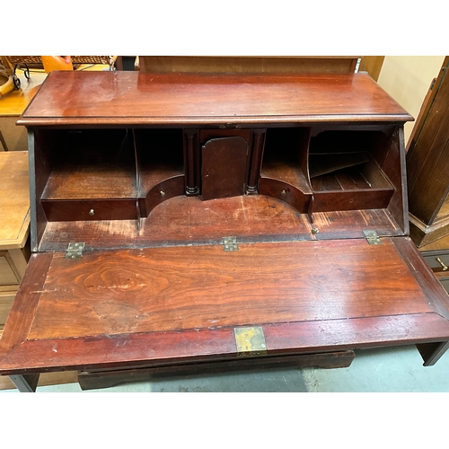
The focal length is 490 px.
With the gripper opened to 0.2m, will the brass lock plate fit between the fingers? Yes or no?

yes

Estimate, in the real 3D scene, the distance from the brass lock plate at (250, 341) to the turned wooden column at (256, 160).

about 0.53m

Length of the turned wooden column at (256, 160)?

about 0.19m

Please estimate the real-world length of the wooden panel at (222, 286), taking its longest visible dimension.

about 0.95m

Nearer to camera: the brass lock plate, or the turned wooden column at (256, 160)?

the brass lock plate

